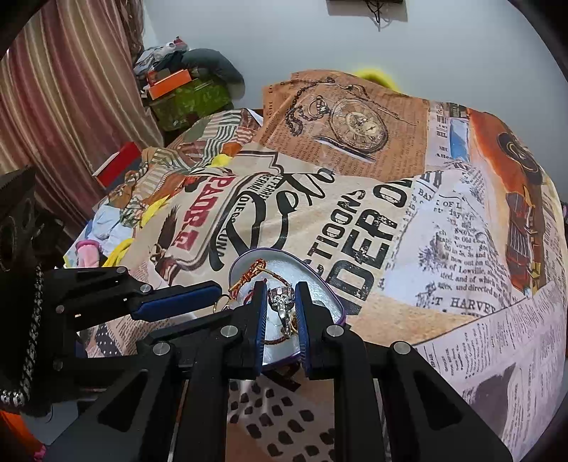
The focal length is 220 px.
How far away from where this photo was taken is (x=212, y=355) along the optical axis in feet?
0.214

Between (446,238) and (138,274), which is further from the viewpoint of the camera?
(138,274)

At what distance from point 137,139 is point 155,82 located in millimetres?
503

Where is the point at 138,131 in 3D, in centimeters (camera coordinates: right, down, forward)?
(-106.7, -80.0, 130.6)

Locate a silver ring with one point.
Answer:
(282, 300)

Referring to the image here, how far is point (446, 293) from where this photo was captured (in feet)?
0.471

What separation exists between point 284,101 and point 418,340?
1.532 feet

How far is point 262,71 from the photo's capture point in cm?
117.8

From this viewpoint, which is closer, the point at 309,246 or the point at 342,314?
the point at 342,314

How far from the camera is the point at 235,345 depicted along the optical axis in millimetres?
73

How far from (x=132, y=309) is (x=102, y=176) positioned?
1.113 meters

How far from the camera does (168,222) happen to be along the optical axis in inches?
10.74

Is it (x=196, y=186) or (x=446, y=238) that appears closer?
(x=446, y=238)

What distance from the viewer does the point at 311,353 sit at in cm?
7.1

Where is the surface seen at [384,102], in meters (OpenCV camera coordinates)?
(0.268, -0.329, 0.422)

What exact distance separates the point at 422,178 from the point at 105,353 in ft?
1.451

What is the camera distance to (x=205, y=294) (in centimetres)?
13.0

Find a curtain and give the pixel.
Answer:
(53, 106)

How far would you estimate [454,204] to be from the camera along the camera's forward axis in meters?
0.199
